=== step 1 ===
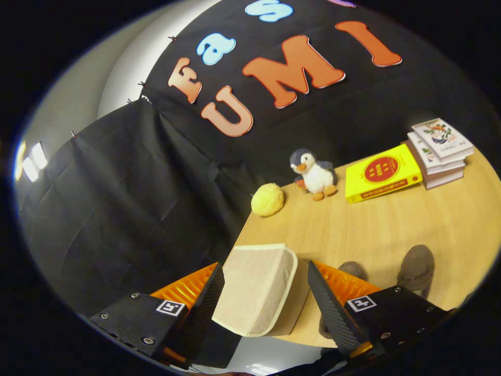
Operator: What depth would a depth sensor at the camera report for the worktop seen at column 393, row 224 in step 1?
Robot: Roughly 33.5 centimetres from the viewpoint.
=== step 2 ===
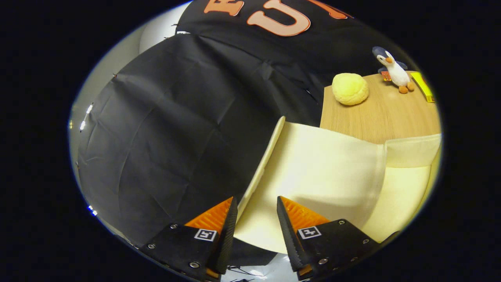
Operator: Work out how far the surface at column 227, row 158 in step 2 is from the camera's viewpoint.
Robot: The depth is 66.3 centimetres.
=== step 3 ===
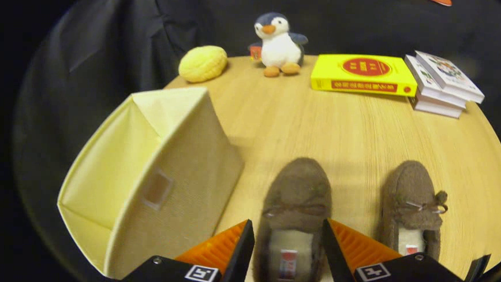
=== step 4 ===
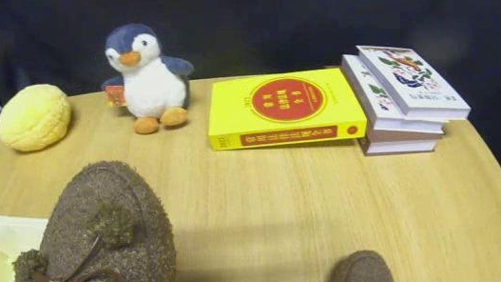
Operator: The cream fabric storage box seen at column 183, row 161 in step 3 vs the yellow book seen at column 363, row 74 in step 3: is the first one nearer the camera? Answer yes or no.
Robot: Yes
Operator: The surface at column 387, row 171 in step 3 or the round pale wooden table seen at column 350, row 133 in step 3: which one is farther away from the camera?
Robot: I'd go with the round pale wooden table seen at column 350, row 133 in step 3.
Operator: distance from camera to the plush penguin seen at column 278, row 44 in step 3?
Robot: The depth is 46.8 centimetres.
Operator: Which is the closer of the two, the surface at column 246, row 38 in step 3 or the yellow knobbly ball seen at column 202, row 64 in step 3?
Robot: The yellow knobbly ball seen at column 202, row 64 in step 3.
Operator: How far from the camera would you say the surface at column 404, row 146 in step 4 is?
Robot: It's 51.4 centimetres away.
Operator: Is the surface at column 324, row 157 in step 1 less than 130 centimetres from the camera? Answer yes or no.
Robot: Yes
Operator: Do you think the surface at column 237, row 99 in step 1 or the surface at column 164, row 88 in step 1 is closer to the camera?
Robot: The surface at column 237, row 99 in step 1 is nearer the lens.
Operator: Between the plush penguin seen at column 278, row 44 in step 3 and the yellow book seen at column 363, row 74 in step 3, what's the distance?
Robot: Just about 25.2 centimetres.
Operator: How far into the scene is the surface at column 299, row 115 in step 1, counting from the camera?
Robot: Depth: 70.0 centimetres.
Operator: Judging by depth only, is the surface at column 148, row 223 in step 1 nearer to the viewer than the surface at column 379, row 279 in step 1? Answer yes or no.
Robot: No
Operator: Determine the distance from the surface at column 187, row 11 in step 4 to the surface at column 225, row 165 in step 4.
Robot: Around 42.5 centimetres, point to point.
